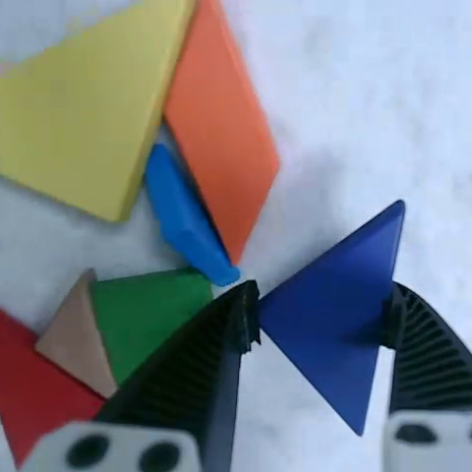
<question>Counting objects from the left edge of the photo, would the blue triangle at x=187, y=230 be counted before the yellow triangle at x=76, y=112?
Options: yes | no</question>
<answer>no</answer>
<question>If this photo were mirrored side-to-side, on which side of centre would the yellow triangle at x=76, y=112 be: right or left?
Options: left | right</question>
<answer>right</answer>
